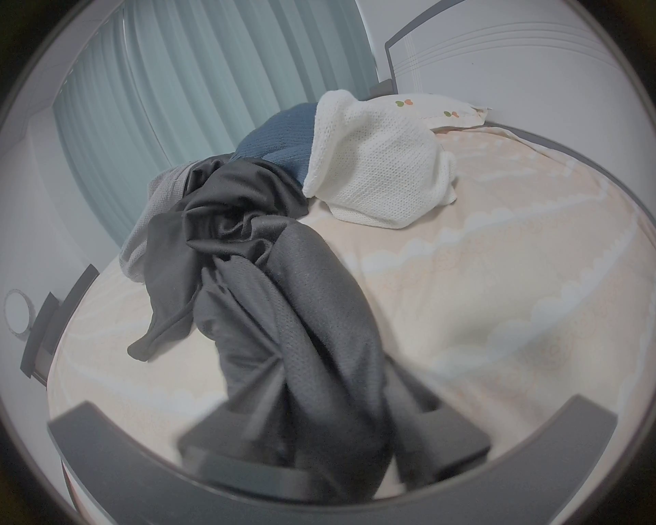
<question>please estimate depth for point (179, 285)</question>
<answer>125 millimetres.</answer>
<question>Range to point (433, 183)?</question>
<answer>116 millimetres.</answer>
<question>Work out whether point (382, 214) or point (289, 318) is the more distant one.</question>
<answer>Point (382, 214).</answer>
<question>Which has more distance from the camera: point (297, 342) or point (198, 164)?</question>
<answer>Point (198, 164).</answer>
<question>Range to point (419, 314)?</question>
<answer>79 millimetres.</answer>
